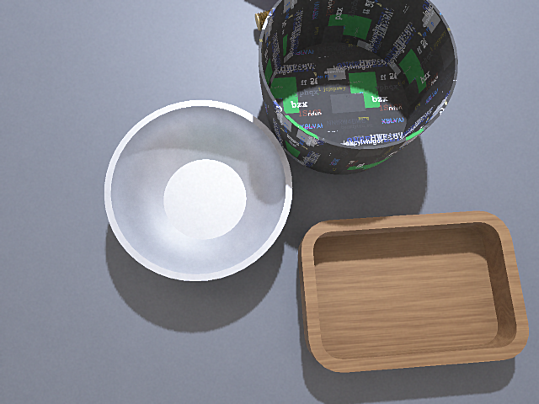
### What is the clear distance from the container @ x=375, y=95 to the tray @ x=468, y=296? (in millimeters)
31

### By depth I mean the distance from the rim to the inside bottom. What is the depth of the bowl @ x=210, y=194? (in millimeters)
30

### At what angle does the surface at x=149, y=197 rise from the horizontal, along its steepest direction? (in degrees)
35

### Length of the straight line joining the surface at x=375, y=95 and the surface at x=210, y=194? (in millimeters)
130

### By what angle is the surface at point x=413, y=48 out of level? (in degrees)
85

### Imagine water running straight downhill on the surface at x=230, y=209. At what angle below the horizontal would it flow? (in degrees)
0

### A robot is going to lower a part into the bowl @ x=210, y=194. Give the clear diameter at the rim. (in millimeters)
99

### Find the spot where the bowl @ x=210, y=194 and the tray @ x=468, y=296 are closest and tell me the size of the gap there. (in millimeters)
15

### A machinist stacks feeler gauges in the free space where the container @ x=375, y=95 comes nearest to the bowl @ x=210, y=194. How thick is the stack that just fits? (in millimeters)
4

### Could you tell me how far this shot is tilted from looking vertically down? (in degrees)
13

